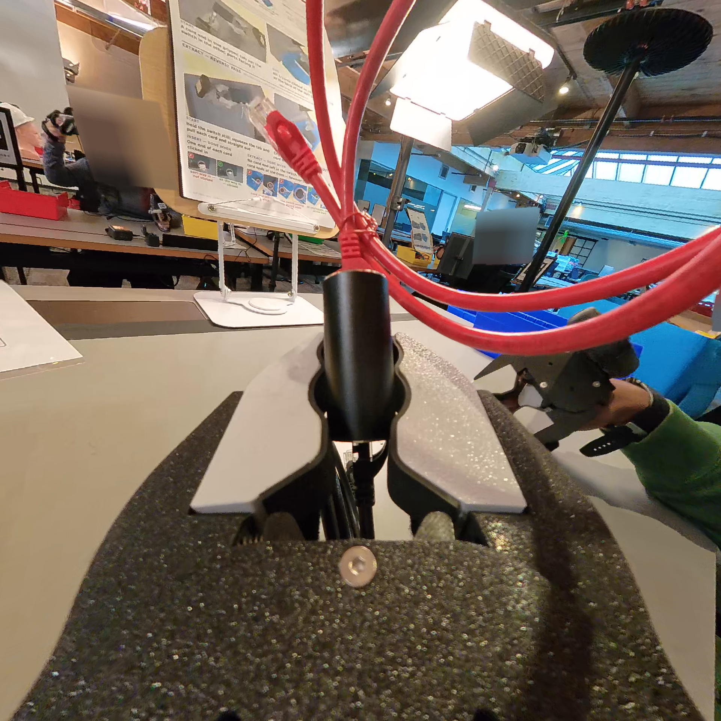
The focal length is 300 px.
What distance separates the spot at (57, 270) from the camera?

95.2 inches, roughly.

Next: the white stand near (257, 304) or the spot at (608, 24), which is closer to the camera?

The white stand near (257, 304) is nearer the lens.

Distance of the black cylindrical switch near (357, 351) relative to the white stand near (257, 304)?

Best guess: 20.9 inches.

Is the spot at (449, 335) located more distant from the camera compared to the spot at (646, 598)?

No.

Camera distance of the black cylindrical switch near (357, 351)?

3.6 inches from the camera.

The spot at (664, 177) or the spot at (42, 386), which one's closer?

Looks like the spot at (42, 386).

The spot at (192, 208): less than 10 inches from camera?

No.

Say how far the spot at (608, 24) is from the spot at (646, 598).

Straight line: 71.7 inches.

